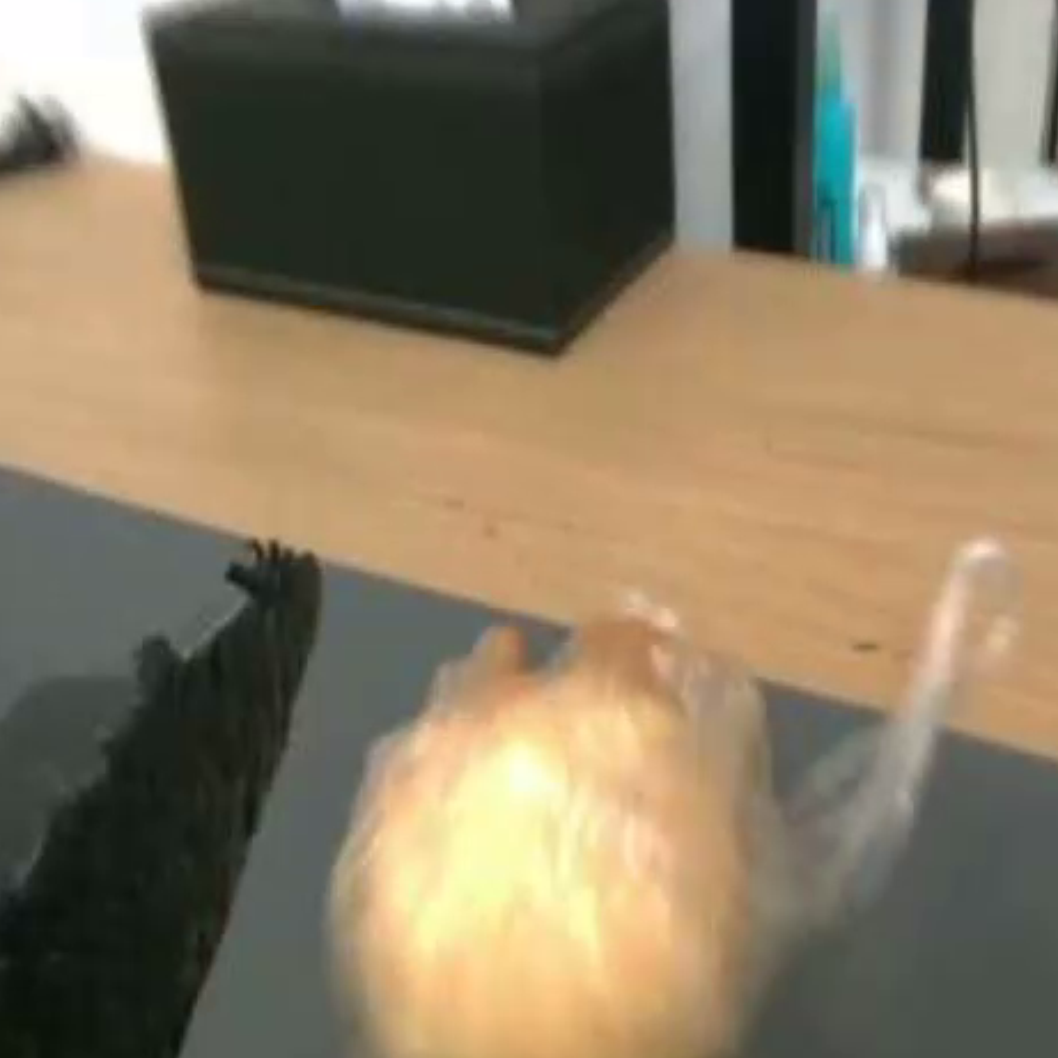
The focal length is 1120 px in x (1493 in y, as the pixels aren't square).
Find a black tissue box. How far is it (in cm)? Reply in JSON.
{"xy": [453, 173], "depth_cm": 44.1}
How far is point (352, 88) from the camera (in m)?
0.442
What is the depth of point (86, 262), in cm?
55.4
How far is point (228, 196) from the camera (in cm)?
48.6
